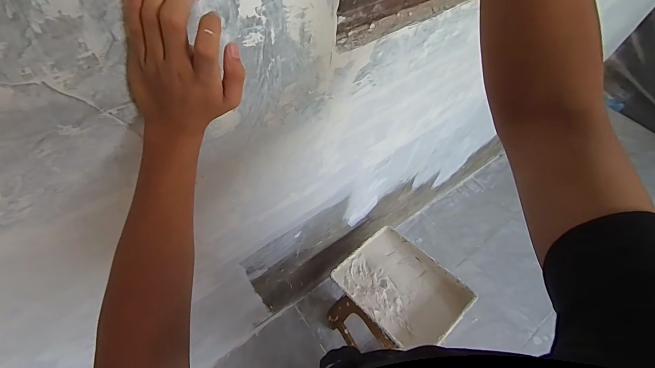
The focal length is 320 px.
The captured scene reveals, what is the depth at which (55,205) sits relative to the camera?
13.68 inches

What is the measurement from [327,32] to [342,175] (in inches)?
15.46

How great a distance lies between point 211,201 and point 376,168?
463 mm

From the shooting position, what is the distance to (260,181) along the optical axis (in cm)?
55.7

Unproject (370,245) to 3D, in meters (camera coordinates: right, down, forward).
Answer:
(0.140, 0.203, 1.049)

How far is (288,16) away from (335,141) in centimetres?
29.2

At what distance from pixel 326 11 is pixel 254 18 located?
0.097 metres

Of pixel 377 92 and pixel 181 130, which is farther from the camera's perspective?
pixel 377 92

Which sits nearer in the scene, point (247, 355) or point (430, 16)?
point (430, 16)

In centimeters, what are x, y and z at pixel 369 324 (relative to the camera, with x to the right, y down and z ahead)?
(12.5, 41.6, 94.7)

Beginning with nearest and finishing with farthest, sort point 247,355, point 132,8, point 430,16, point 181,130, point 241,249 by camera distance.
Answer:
point 132,8 → point 181,130 → point 430,16 → point 241,249 → point 247,355

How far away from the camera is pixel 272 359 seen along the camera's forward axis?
1.247 meters

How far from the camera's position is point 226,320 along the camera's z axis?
940 mm

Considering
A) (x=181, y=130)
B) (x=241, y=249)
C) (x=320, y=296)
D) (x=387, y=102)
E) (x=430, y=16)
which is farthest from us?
(x=320, y=296)

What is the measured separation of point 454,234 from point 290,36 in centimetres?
141.4

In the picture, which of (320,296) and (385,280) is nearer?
(385,280)

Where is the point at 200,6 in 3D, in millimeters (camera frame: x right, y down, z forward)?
(-116, -162, 293)

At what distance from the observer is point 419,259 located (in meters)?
1.030

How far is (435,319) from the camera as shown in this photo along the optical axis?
36.36 inches

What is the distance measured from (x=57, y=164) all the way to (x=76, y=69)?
111 millimetres

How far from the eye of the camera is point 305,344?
1271 mm

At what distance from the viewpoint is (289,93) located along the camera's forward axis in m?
0.440

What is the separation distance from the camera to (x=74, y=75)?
272mm
